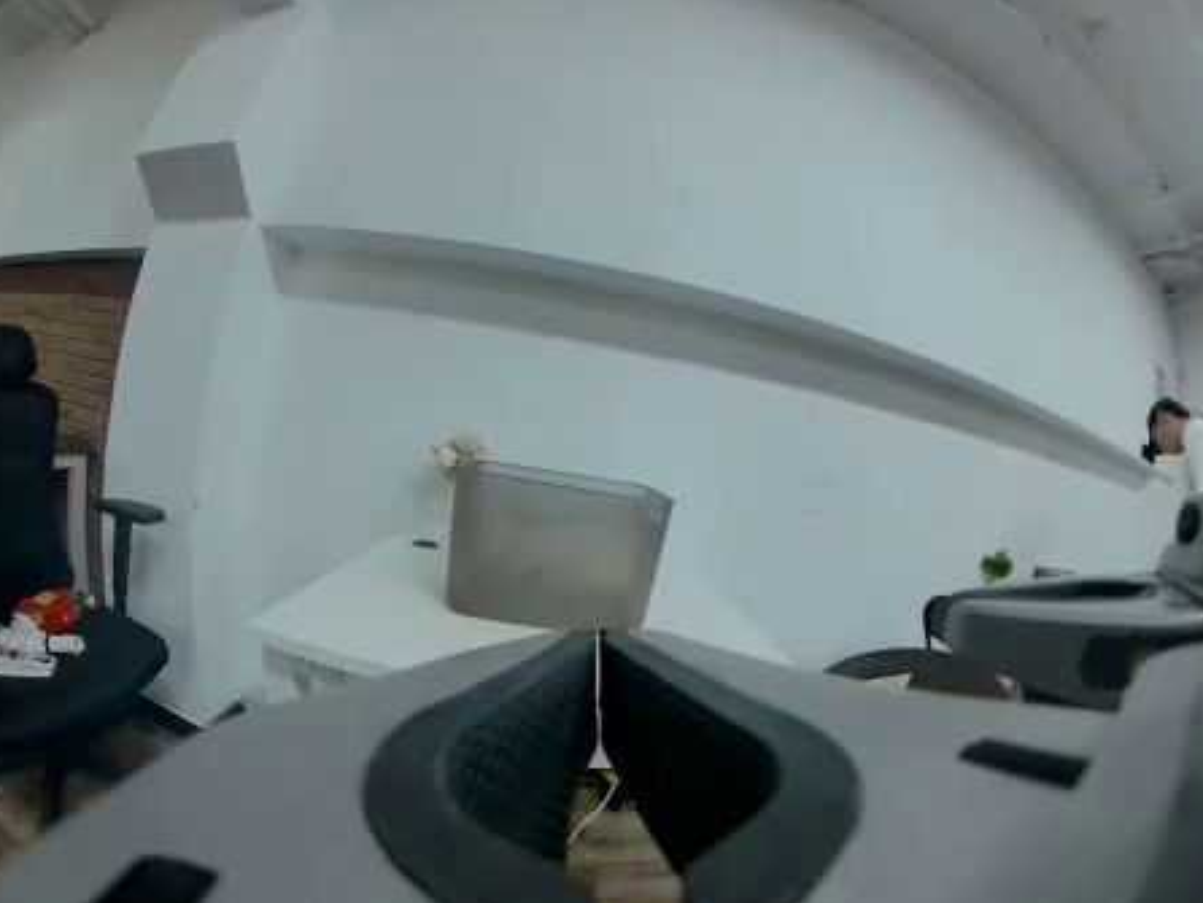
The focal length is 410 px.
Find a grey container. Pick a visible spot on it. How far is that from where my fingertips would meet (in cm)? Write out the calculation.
Where the fingertips would meet: pixel (617, 609), depth ≈ 11.0 cm
Grey container: pixel (546, 551), depth ≈ 60.7 cm
Ahead = object depth − fingertip depth = 60.7 − 11.0 = 49.7 cm
Right of the fingertips ≈ -7.5 cm
Down from the fingertips ≈ 14.5 cm
Distance = √(ahead² + right² + down²) = √(49.7² + (-7.5)² + 14.5²) = 52.3 cm
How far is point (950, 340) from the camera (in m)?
1.014
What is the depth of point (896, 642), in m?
1.133
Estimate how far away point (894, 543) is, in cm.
113.4
